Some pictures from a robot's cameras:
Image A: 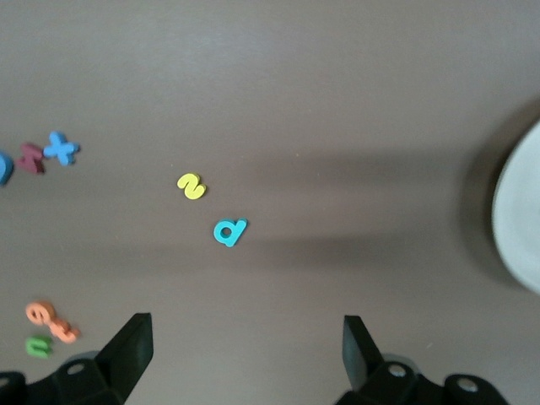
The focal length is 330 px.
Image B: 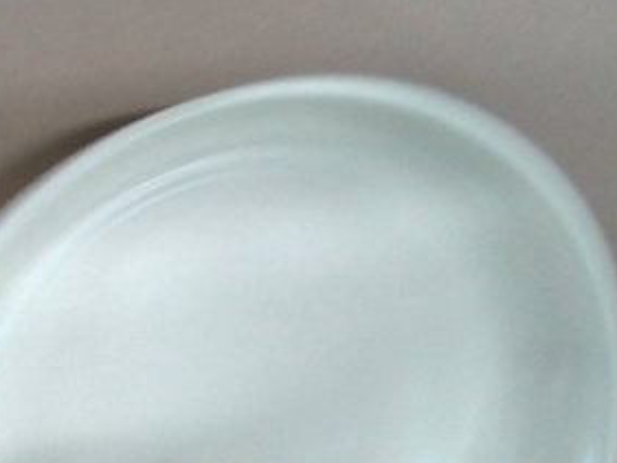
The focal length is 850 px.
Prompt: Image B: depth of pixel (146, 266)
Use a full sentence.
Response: From the lens, pixel (146, 266) is about 20.0 cm away.

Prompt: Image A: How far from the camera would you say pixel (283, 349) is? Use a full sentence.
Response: By my estimate, pixel (283, 349) is 36.3 cm from the camera.

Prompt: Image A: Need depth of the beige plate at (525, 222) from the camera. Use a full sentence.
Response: The beige plate at (525, 222) is at a depth of 29.7 cm.

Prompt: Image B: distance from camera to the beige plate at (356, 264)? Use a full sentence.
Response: The beige plate at (356, 264) sits 22.3 cm from the camera.

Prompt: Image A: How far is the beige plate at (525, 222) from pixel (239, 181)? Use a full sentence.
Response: Pixel (239, 181) lies at a distance from the beige plate at (525, 222) of about 26.6 cm.

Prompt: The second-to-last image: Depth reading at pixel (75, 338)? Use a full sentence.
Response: The camera is separated from pixel (75, 338) by 36.9 cm.

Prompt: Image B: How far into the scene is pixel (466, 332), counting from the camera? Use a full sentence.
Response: Pixel (466, 332) appears at a camera distance of 24.0 cm.

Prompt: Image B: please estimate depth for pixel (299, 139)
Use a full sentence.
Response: Seen from the camera, pixel (299, 139) lies at a depth of 20.1 cm.

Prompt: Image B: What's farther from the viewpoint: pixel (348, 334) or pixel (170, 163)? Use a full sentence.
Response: In terms of distance to the camera, between pixel (348, 334) and pixel (170, 163) the larger belongs to pixel (348, 334).

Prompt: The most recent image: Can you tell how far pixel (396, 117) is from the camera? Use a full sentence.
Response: From where the picture was taken, pixel (396, 117) is about 20.1 cm away.

